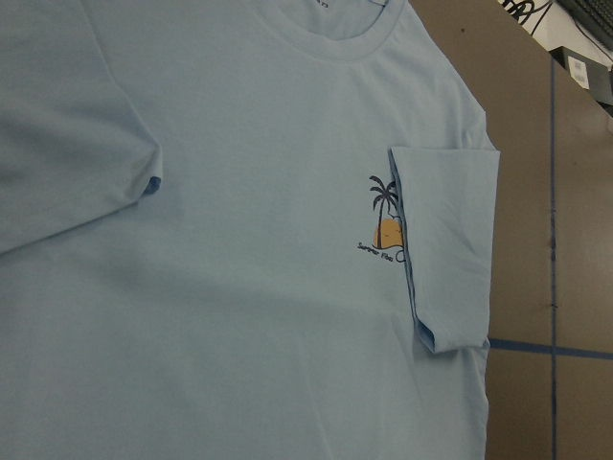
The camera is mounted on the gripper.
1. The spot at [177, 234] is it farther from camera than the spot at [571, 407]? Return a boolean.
false
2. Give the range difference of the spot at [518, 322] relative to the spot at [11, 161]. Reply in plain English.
14 in farther.
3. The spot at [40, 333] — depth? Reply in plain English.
It's roughly 9 in from the lens.
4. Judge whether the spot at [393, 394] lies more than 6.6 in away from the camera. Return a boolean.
true
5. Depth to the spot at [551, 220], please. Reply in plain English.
That's 28 in.
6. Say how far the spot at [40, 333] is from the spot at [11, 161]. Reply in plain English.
The distance is about 3 in.
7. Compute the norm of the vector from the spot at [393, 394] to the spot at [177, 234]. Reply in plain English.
The distance is about 10 in.
